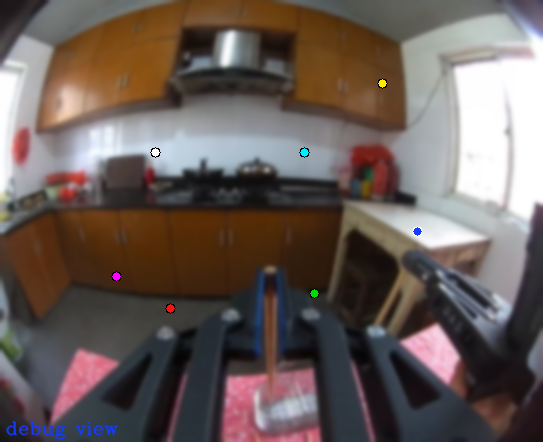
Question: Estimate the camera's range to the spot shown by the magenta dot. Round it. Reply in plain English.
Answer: The spot shown by the magenta dot appears at a camera distance of 1.2 metres.

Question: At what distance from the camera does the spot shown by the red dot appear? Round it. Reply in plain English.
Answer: The camera sees the spot shown by the red dot at a depth of 1.3 metres.

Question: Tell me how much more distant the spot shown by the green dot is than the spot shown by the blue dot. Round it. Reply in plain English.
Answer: In this image, the spot shown by the green dot is behind the spot shown by the blue dot by roughly 0.8 metres.

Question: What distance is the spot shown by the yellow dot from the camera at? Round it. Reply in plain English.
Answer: The range from the camera to the spot shown by the yellow dot is 1.3 metres.

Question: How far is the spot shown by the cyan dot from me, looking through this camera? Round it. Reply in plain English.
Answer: The distance between the lens and the spot shown by the cyan dot is 1.8 metres.

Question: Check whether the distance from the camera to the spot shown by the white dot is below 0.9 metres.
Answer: No

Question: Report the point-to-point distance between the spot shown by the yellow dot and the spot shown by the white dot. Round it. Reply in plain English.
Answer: The Euclidean distance from the spot shown by the yellow dot to the spot shown by the white dot measures 2.0 metres.

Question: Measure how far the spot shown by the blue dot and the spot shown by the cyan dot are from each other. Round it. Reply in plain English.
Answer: distance from the spot shown by the blue dot to the spot shown by the cyan dot is roughly 1.2 metres

